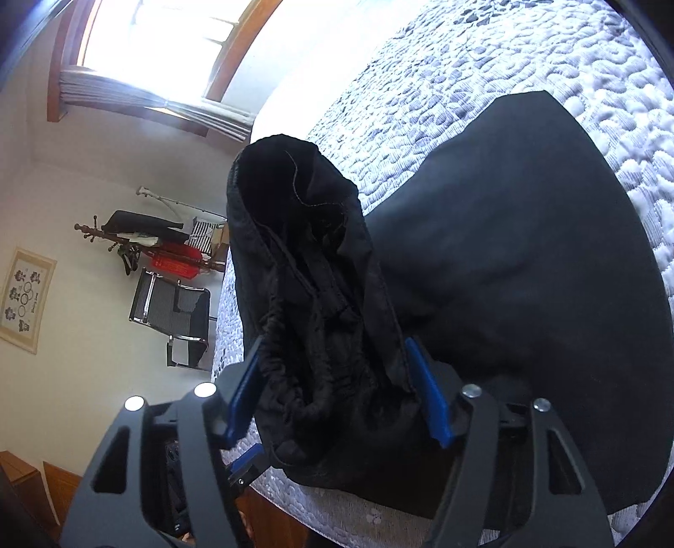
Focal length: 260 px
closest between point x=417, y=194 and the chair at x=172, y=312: Point x=417, y=194.
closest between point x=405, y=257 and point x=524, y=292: Point x=524, y=292.
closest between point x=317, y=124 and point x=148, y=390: Point x=317, y=124.
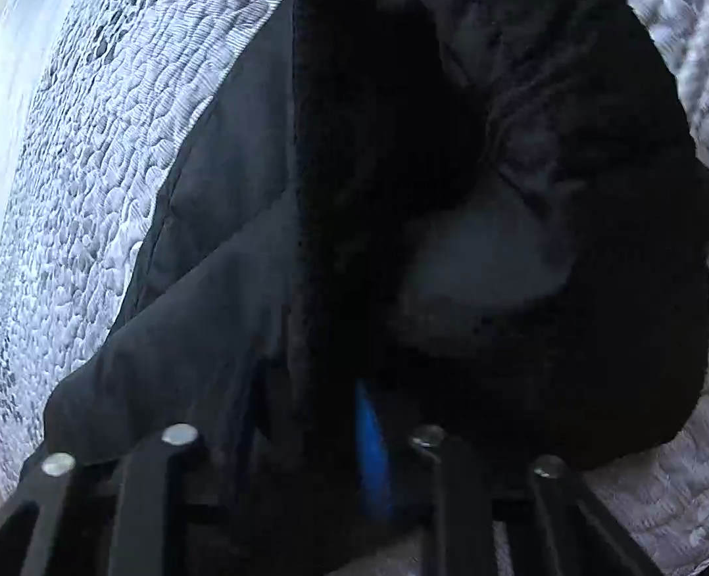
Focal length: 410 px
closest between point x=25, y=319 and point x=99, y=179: Point x=99, y=179.
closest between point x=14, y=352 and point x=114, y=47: Point x=114, y=47.
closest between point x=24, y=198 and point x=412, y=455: Point x=412, y=455.
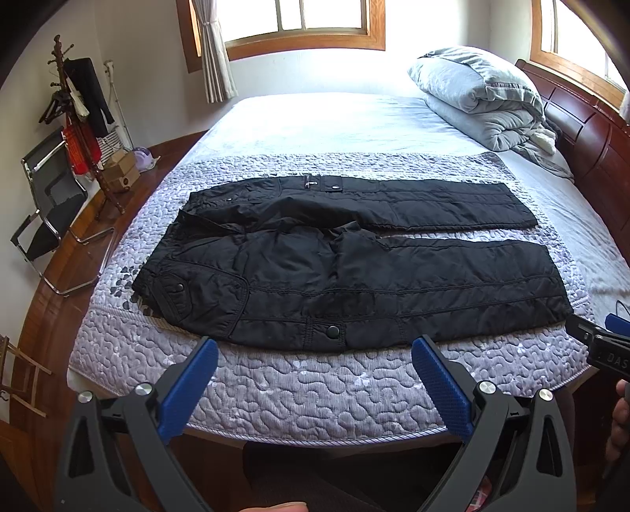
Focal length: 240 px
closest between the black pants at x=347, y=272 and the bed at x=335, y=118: The black pants.
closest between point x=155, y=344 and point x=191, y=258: Point x=155, y=344.
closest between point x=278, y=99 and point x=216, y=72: Point x=278, y=99.
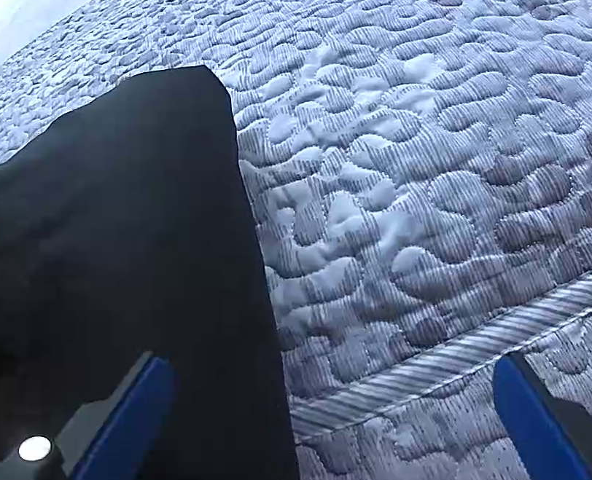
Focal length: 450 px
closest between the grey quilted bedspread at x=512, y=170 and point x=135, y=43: The grey quilted bedspread at x=512, y=170.
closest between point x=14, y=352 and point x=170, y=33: Point x=14, y=352.
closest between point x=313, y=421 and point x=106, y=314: Point x=106, y=314.
